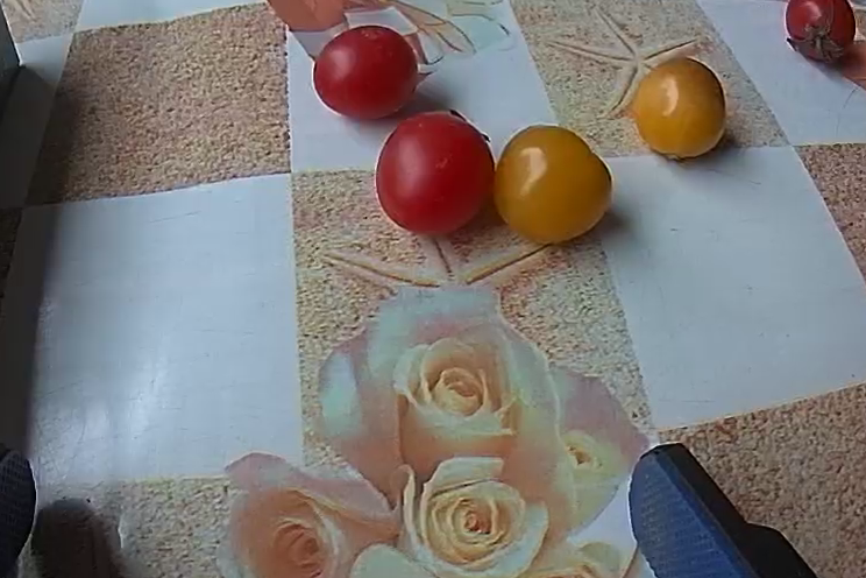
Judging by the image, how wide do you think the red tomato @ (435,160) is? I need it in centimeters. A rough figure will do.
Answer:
The physical width of the red tomato @ (435,160) comes out to 2 centimeters.
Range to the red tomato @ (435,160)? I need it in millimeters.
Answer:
Along the camera's viewing axis, the red tomato @ (435,160) is 133 millimeters out.
